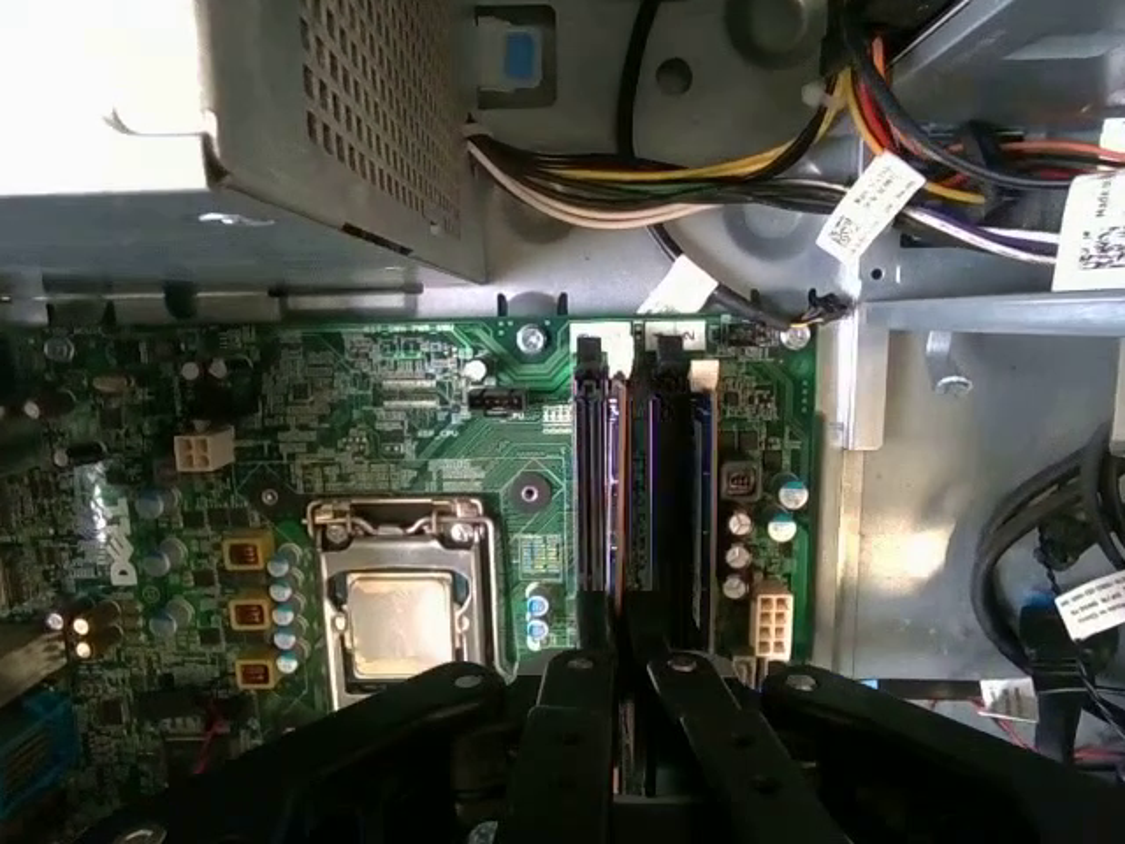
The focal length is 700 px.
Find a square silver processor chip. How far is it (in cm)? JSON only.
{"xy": [399, 611], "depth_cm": 19.9}
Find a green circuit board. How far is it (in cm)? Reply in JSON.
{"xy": [341, 412], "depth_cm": 19.6}
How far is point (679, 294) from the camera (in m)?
0.19
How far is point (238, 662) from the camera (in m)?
0.20
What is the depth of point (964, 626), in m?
0.22
